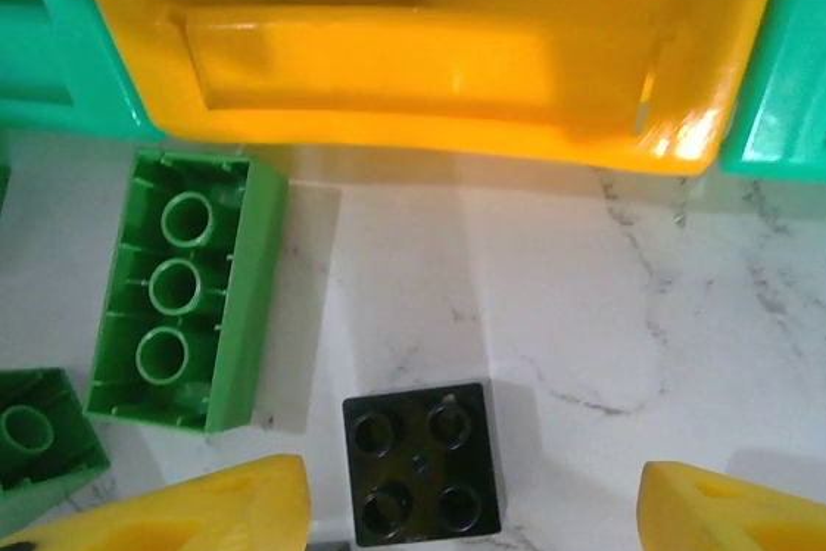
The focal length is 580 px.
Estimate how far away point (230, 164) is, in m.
0.135
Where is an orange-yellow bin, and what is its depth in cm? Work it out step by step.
Position in the image: (586, 36)
Opposite edges: (117, 40), (753, 40)
Span in the image = 753 - 117 = 636 px
Real span ≈ 11.7 cm
Depth = focal length * real span / span in the image = 580 * 11.7 / 636 = 10.7 cm
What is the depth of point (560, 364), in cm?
14.1
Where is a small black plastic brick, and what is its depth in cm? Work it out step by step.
Position in the image: (423, 482)
Opposite edges: (413, 390), (429, 540)
Span in the image = sqrt((429 - 413)^2 + (540 - 390)^2) = 151 px
Real span ≈ 3.1 cm
Depth = focal length * real span / span in the image = 580 * 3.1 / 151 = 11.9 cm
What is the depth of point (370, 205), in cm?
15.3
